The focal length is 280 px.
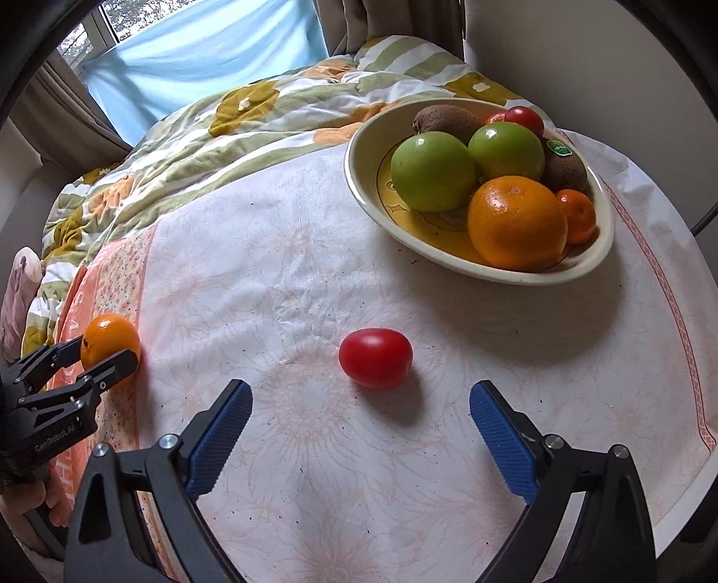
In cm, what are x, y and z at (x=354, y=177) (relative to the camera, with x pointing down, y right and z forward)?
(-7.9, -0.3, 15.5)

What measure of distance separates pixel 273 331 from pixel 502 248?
0.135m

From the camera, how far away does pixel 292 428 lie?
0.445 feet

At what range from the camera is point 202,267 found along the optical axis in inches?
7.54

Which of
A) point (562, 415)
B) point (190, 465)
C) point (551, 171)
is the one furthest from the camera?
point (551, 171)

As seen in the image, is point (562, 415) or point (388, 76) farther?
point (388, 76)

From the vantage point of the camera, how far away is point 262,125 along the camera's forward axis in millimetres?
573

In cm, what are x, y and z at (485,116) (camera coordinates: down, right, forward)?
(-17.5, 11.5, 18.8)

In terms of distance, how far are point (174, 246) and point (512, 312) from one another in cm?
27.5

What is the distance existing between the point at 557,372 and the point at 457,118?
182 millimetres

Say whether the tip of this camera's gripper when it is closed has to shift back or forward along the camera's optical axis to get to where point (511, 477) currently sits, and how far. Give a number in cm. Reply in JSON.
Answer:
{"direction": "back", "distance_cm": 6.1}

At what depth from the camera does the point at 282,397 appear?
0.471 ft

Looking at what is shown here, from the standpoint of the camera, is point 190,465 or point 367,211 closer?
point 190,465

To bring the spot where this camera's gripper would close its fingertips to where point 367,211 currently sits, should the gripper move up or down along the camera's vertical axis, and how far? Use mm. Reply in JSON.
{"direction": "up", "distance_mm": 88}

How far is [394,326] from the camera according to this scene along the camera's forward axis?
15.1 centimetres

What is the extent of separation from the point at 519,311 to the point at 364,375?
0.098 m

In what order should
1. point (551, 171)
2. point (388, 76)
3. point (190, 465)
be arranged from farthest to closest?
point (388, 76) > point (551, 171) > point (190, 465)

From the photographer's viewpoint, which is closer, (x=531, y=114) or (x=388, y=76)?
(x=531, y=114)

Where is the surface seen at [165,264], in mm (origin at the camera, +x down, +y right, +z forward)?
(-38, -175, 202)

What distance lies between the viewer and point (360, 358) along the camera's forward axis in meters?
0.125

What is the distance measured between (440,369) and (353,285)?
0.070 meters

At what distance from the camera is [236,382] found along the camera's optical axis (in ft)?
0.340

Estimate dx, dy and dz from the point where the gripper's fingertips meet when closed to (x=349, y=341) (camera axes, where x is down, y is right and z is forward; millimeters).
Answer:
(-20, -6, 2)

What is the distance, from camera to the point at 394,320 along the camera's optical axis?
0.498 ft

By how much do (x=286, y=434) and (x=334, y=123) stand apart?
2.143 ft

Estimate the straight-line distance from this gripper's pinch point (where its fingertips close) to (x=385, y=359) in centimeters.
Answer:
1.8

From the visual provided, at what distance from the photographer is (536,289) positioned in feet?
0.477
